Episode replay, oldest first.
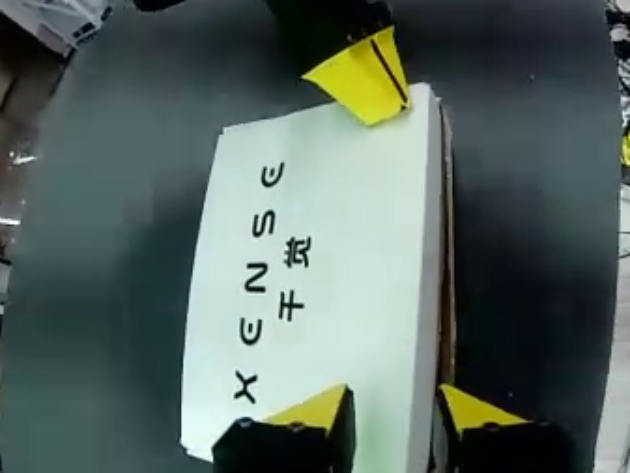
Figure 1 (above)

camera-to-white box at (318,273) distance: 17.9 cm.
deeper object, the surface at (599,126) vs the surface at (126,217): The surface at (126,217).
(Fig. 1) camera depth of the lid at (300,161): 20.3 cm.
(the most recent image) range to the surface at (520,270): 18.3 cm.
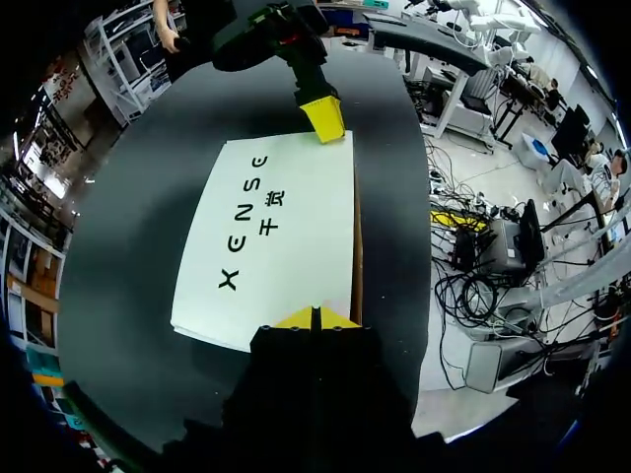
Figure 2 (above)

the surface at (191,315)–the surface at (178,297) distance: 2.0 cm.
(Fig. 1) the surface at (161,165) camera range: 32.6 cm.
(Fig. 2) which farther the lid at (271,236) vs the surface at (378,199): The surface at (378,199).
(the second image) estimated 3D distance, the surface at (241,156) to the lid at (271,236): 9.2 cm.
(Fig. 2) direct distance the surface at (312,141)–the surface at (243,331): 15.9 cm.
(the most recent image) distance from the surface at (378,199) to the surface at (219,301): 17.8 cm.
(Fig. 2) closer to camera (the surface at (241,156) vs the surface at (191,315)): The surface at (191,315).
